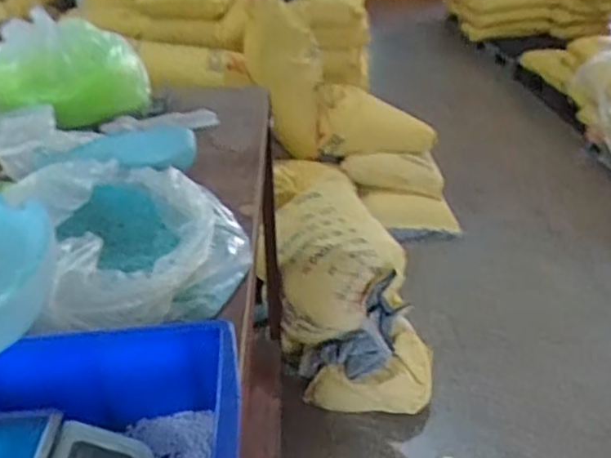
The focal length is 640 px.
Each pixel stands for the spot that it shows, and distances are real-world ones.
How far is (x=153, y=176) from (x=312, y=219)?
973 millimetres

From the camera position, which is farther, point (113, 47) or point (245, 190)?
point (113, 47)

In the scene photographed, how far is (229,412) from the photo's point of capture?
1.467 feet

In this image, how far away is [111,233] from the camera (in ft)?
2.783

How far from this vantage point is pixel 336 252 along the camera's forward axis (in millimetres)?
1718

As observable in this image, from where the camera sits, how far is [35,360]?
52.4cm

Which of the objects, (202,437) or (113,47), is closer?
(202,437)

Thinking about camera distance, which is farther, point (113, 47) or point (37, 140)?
point (113, 47)

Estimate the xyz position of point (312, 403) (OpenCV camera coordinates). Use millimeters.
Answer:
(20, 507, 1831)

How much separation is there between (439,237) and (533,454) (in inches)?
44.09

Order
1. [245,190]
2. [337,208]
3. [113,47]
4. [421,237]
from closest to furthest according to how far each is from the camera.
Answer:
[245,190] → [113,47] → [337,208] → [421,237]

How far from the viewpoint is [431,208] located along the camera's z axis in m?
2.738

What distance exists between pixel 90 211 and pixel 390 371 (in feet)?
3.654

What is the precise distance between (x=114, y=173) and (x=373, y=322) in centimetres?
100.5

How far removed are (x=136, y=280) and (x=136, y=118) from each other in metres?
0.747

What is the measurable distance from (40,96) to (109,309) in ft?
3.216

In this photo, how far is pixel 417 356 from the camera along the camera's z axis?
1848mm

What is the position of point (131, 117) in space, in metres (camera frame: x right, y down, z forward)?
(-0.370, -0.237, 1.352)

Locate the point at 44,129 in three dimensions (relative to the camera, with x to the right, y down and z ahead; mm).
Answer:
(-491, -187, 1195)

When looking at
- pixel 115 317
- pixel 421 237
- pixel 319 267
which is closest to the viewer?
pixel 115 317

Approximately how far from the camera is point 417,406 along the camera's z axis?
1.749 m

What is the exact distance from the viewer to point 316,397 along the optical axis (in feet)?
5.949

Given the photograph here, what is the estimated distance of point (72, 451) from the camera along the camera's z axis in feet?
1.635
